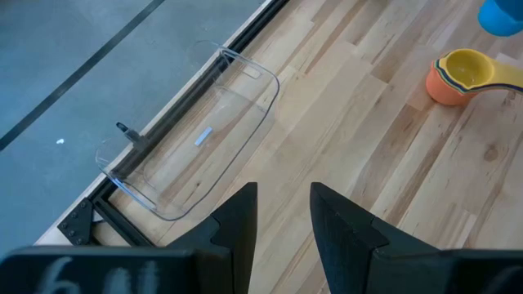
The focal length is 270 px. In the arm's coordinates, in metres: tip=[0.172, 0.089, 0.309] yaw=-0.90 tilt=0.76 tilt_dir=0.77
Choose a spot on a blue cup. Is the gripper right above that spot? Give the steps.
Blue cup: pixel (500, 16)
Spot straight below the gripper: (290, 244)
Offset right in the image ≈ 0.295 m
Offset up in the image ≈ 0.277 m
Image right, in the arm's axes = (cos(yaw), sin(yaw)) = (cos(-0.90), sin(-0.90)) = (0.622, -0.783)
Image up, in the arm's axes = (-sin(yaw), cos(yaw)) = (0.783, 0.622)
Move = offset right · image right + offset up · image up = 0.295 · (0.622, -0.783) + 0.277 · (0.783, 0.622) = (0.400, -0.059) m
Target = tip + move = (0.172, 0.089) + (0.400, -0.059) = (0.572, 0.030) m
Distance to move = √(0.400² + (-0.059)²) = 0.404 m
Lined up (within 0.02 m)? 0.404 ≥ 0.02, so no
